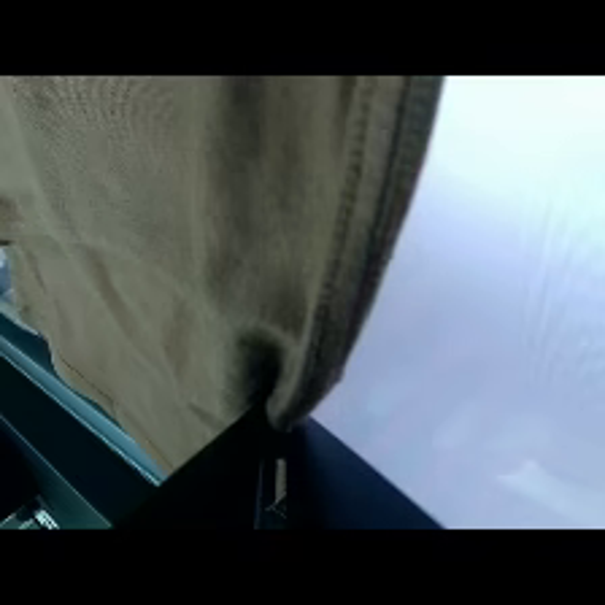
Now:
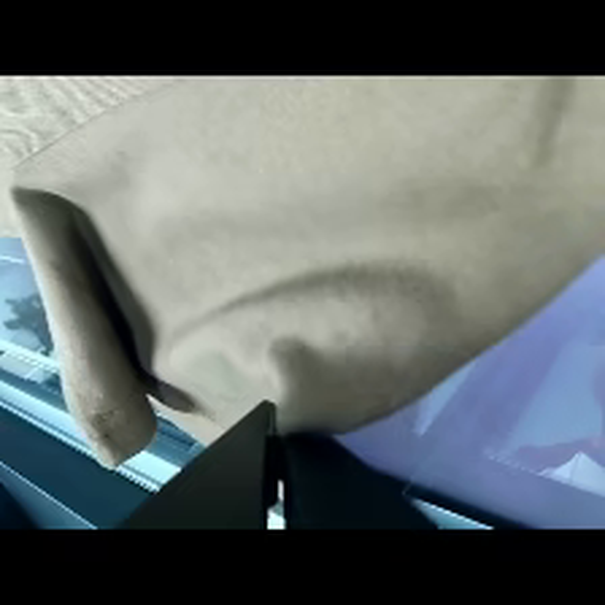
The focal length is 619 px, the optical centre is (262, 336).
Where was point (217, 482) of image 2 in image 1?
on the gripper
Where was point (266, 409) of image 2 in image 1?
on the gripper
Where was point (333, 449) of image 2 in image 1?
on the gripper
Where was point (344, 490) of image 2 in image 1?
on the gripper
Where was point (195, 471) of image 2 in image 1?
on the gripper
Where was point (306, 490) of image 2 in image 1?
on the gripper
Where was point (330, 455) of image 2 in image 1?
on the gripper
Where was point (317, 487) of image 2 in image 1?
on the gripper
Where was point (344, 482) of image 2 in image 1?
on the gripper
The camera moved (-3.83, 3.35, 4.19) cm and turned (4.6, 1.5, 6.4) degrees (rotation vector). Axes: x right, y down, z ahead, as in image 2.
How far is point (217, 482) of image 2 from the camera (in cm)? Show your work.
Same point in image 1: it moves with the camera, so can't triangulate
Depth: about 11.5 cm
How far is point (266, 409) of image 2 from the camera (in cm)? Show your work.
Same point in image 1: it moves with the camera, so can't triangulate
Depth: about 15.5 cm
